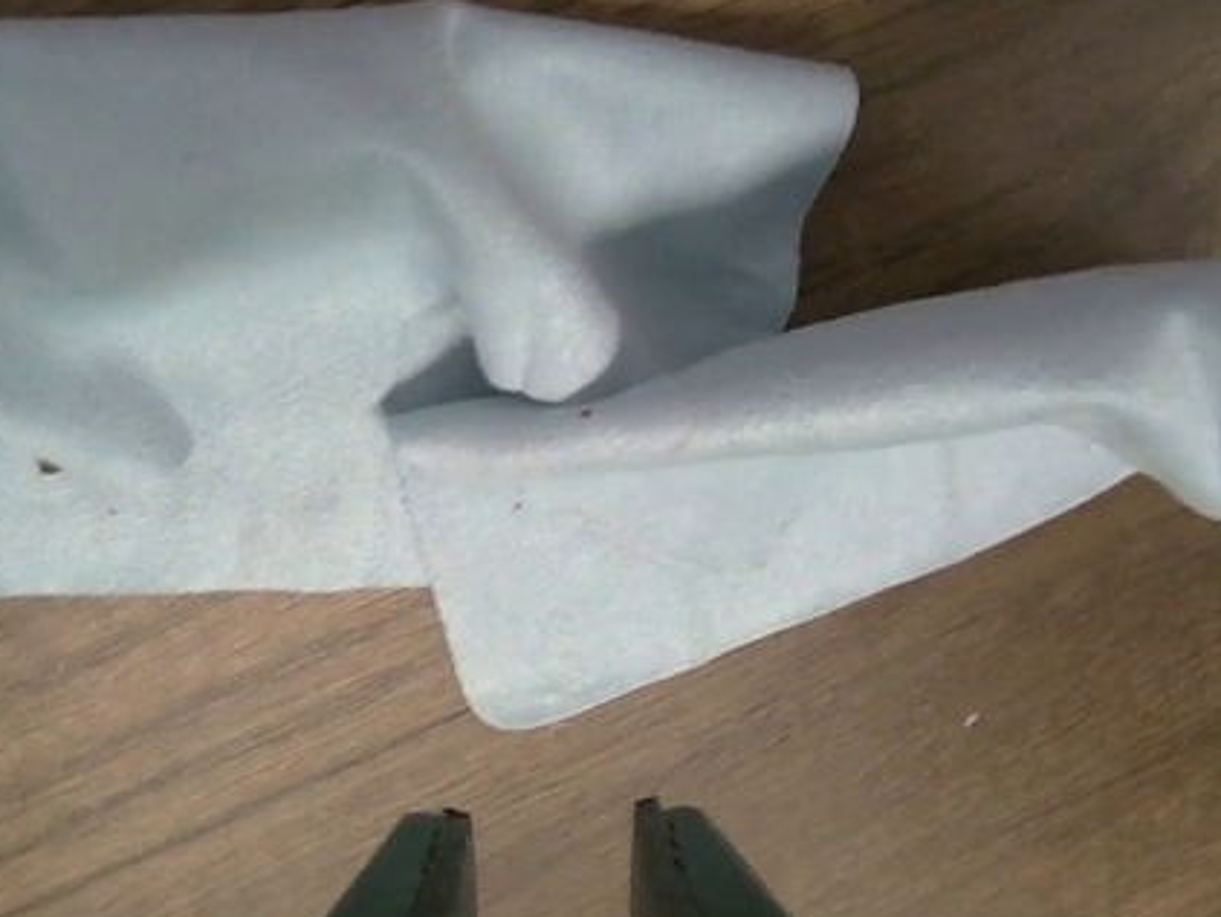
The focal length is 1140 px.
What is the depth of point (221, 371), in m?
0.143
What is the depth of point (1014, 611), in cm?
21.1
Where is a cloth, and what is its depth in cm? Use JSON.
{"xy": [403, 290], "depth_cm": 14.6}
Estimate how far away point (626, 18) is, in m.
0.144
